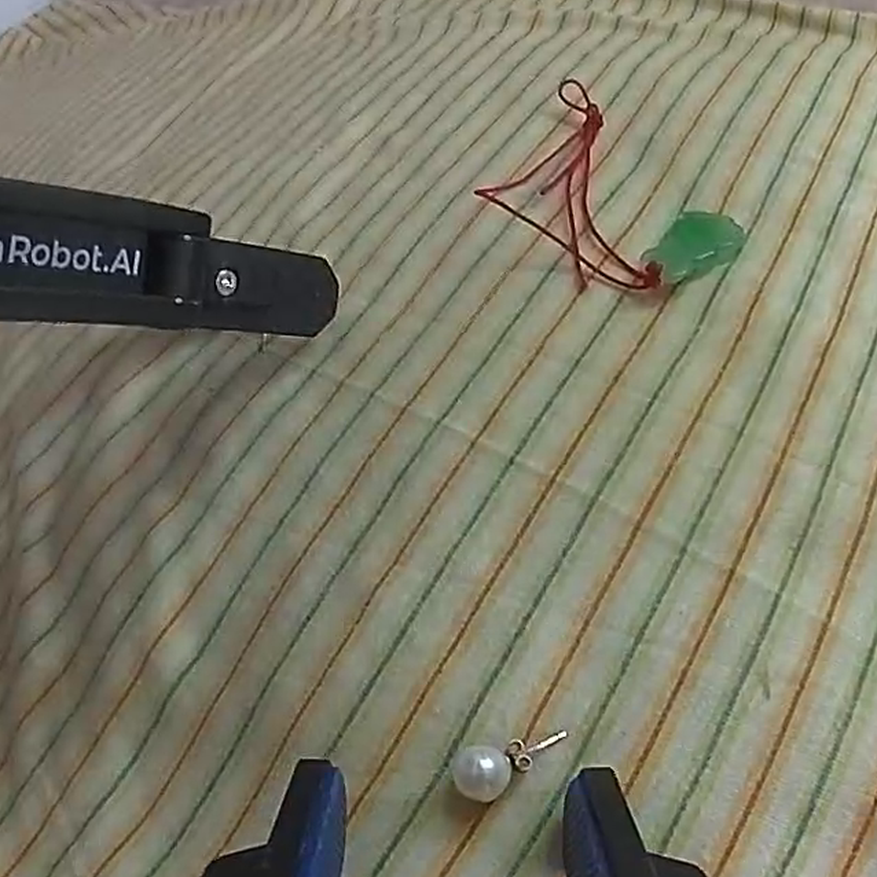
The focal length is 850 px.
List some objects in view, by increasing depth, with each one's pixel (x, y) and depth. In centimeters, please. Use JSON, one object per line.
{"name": "pearl earring", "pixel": [481, 774], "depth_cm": 12.8}
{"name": "green jade pendant", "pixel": [696, 243], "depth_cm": 18.0}

